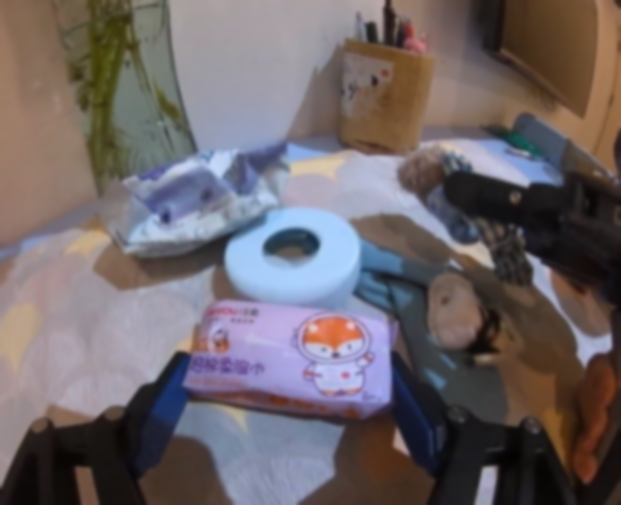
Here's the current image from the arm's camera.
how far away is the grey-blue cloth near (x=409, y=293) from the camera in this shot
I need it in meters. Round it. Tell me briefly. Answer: 0.14 m from the camera.
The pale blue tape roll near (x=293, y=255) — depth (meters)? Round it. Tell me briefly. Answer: Close to 0.15 m.
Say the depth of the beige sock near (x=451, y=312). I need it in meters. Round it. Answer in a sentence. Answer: I'd estimate 0.12 m.
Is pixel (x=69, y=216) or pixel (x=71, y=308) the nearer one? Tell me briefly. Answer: Pixel (x=71, y=308), by the look of it.
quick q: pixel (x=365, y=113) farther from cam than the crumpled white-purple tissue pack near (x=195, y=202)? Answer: Yes.
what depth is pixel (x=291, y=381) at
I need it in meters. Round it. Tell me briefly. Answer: Somewhere near 0.09 m.
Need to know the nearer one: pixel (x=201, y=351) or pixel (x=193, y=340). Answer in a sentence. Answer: Pixel (x=201, y=351) sits closer.
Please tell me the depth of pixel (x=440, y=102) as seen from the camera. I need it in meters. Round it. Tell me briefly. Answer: Around 0.39 m.
